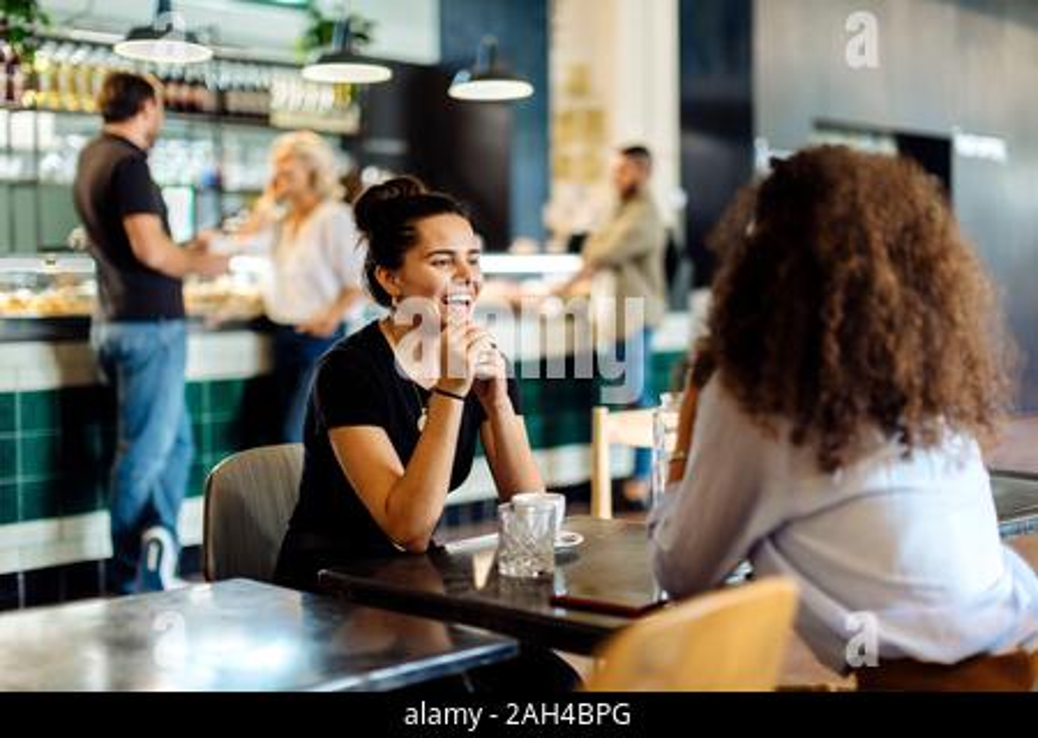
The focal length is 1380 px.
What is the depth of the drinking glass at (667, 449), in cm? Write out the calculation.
Endpoints: (668, 392), (655, 507)
True span ≈ 20.1 cm
Span in pixels = sqrt((668 - 655)^2 + (507 - 392)^2) = 116 px
Distance from the camera = focal length * true span / span in pixels = 1380 * 20.1 / 116 = 239.1 cm
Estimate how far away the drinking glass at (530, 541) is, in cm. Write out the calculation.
Endpoints: (526, 493), (526, 579)
True span ≈ 12.5 cm
Span in pixels = 579 - 493 = 86 px
Distance from the camera = focal length * true span / span in pixels = 1380 * 12.5 / 86 = 200.6 cm
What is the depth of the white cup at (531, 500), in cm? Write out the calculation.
Endpoints: (512, 497), (562, 531)
True span ≈ 8.8 cm
Span in pixels = sqrt((562 - 512)^2 + (531 - 497)^2) = 60 px
Distance from the camera = focal length * true span / span in pixels = 1380 * 8.8 / 60 = 202.4 cm
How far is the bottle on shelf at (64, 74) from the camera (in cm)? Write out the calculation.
Endpoints: (62, 46), (69, 110)
True span ≈ 33.4 cm
Span in pixels = sqrt((69 - 62)^2 + (110 - 46)^2) = 64 px
Distance from the camera = focal length * true span / span in pixels = 1380 * 33.4 / 64 = 720.2 cm
